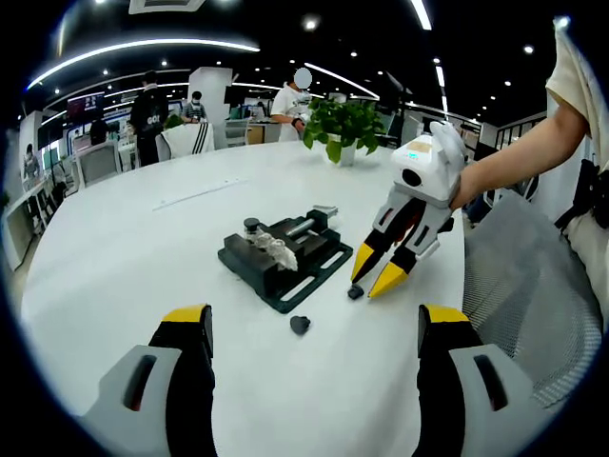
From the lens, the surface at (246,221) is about 229mm away.
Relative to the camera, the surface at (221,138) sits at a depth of 1073mm.
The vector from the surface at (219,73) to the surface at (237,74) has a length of 815mm.
